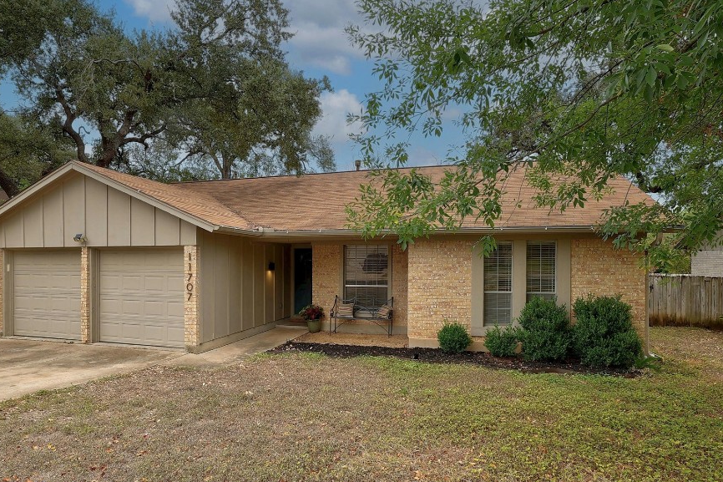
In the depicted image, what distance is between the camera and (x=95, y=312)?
963cm

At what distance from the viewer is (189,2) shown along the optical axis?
51.8 feet

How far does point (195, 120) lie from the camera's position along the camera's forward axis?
53.3ft

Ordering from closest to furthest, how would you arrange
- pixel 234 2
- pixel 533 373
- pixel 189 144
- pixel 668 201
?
pixel 668 201, pixel 533 373, pixel 234 2, pixel 189 144

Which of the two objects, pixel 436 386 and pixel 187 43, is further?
pixel 187 43

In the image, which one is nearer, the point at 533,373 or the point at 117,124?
the point at 533,373

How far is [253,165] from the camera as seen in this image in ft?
71.6

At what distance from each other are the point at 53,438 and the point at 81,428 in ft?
0.97

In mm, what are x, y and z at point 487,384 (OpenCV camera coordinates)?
(1942, 2224, 7003)

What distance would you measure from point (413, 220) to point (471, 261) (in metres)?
5.59

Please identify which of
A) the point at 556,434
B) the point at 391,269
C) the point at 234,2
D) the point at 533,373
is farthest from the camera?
the point at 234,2

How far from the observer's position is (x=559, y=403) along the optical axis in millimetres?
6111

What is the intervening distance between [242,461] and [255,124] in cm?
1221

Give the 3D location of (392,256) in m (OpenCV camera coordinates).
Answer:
(0.76, 0.39, 11.15)

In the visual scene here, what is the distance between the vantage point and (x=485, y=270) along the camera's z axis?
31.2 ft

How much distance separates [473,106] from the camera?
17.4ft

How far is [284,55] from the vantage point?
16.8 metres

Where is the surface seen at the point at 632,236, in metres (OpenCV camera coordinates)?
(3.35, -0.05, 5.71)

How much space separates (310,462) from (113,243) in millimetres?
7308

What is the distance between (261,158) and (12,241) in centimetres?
993

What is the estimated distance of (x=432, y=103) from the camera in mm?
5017

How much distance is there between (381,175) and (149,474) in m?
4.61

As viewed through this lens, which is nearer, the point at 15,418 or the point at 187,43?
the point at 15,418
